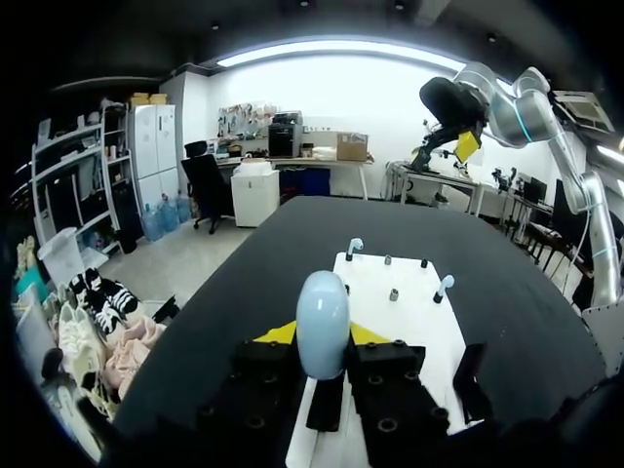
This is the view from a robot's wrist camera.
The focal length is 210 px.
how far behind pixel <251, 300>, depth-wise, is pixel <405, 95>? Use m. 1.98 meters behind.
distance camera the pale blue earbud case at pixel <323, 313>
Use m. 0.08 meters.
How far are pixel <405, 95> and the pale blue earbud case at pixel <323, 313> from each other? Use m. Roughly 3.26 meters in a straight line.
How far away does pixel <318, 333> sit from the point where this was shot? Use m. Roughly 0.08 meters.
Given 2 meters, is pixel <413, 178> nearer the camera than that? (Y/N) N
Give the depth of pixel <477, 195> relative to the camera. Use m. Approximately 2.21 meters.
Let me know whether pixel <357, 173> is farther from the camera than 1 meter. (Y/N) Y
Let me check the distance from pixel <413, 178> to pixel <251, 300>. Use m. Approximately 2.96 meters.
